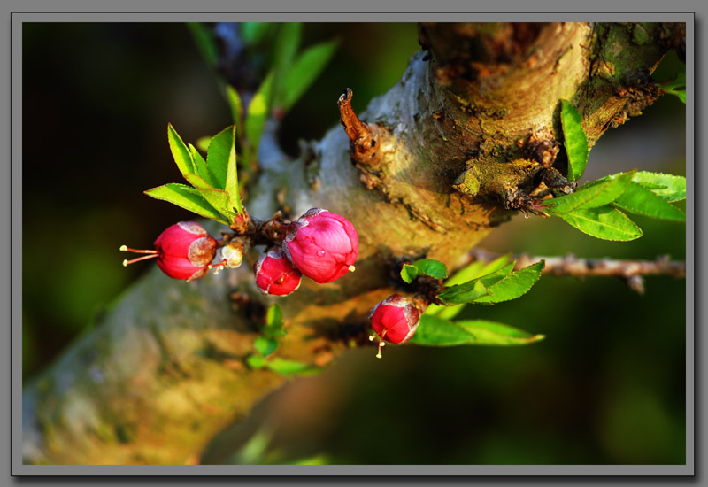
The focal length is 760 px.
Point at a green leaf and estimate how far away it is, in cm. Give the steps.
Position in the image: (468, 334)
Opposite edges: (415, 332), (542, 337)
Size in pixels = sqrt((542 - 415)^2 + (337 - 332)^2) = 127 px
True size: about 3.4 cm
Distance from the camera = focal length * true size / size in pixels = 760 * 3.4 / 127 = 20.3 cm
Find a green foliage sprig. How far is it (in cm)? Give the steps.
Position in the image: (611, 192)
Opposite edges: (569, 169), (684, 220)
Size in pixels = sqrt((684 - 569)^2 + (220 - 169)^2) = 126 px
True size: about 2.9 cm
Distance from the camera = focal length * true size / size in pixels = 760 * 2.9 / 126 = 17.5 cm
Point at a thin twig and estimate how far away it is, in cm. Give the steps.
Position in the image: (593, 266)
Opposite edges: (465, 258), (685, 274)
Size in pixels = sqrt((685 - 465)^2 + (274 - 258)^2) = 221 px
True size: about 7.2 cm
Distance from the camera = focal length * true size / size in pixels = 760 * 7.2 / 221 = 24.8 cm
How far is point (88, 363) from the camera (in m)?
0.277
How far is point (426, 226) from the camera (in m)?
0.203
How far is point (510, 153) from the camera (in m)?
0.181
